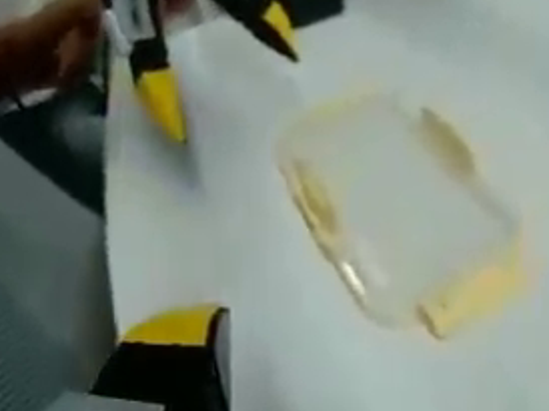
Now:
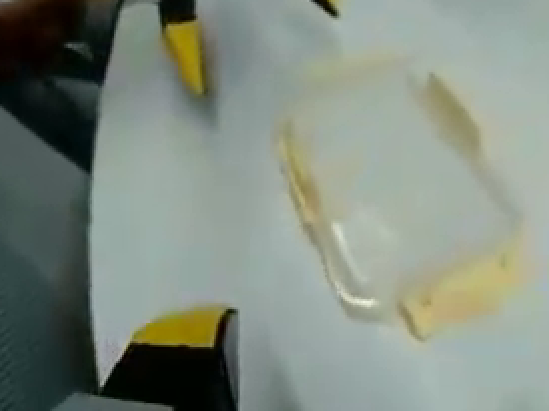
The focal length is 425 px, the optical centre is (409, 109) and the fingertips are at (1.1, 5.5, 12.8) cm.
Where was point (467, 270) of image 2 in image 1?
[475, 275]
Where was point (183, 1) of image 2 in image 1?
[155, 50]
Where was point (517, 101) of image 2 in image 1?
[502, 125]
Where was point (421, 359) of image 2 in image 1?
[441, 356]
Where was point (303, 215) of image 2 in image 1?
[318, 236]
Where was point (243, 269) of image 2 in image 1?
[265, 288]
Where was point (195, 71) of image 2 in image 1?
[174, 117]
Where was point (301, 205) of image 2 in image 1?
[316, 228]
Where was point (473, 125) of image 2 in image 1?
[466, 149]
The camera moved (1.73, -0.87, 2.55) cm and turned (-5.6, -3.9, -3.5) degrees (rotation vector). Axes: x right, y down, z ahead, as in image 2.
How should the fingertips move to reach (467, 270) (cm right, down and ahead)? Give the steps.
Same point in image 1: (475, 275)
Lens distortion: large, but it has little effect on this depth
Without the rotation = (475, 275) rotated by (5.6, 3.9, 3.5) degrees = (493, 235)
Disparity in y = 235 - 270 = -35 px
Pixels from centre = 235 - 109 = 126 px
Depth = (focal length · move down - pixels from centre · move ahead) / disparity = (425 · (-0.87) - 126 · 2.55) / (-35) = (-369.75 - 321.3) / (-35) = -691.05 / (-35) = 19.7 cm
Right of the camera ≈ 2.9 cm
Down from the camera ≈ 7.9 cm
Offset = (right, down, depth) - fingertips = (2.9, 7.9, 19.7) - (1.1, 5.5, 12.8) = (1.8, 2.4, 6.9) cm
Between the fingers? no
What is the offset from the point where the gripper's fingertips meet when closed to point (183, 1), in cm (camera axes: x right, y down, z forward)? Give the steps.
Same point in image 1: (155, 50)
Lens distortion: too large to triangulate
Estimated depth ≈ 23.7 cm
Right of the camera ≈ -14.4 cm
Down from the camera ≈ -6.9 cm
Offset = (right, down, depth) - fingertips = (-14.4, -6.9, 23.7) - (1.1, 5.5, 12.8) = (-15.5, -12.4, 10.9) cm
Between the fingers? no
